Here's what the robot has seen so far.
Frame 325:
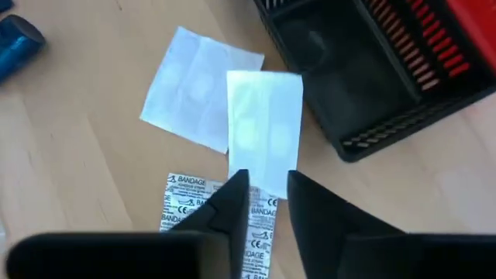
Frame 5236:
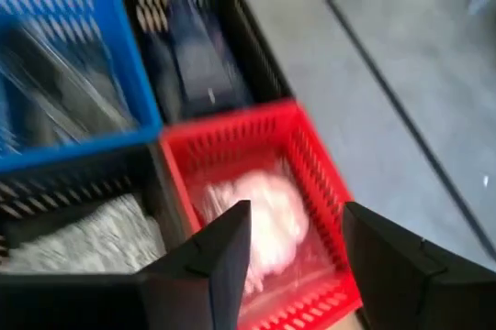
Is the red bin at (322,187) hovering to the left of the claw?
no
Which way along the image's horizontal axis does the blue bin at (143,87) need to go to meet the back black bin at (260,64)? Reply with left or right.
right
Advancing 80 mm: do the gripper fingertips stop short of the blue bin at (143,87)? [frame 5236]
yes
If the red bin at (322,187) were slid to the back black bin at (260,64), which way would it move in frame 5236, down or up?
up
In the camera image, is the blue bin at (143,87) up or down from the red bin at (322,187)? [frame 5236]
up
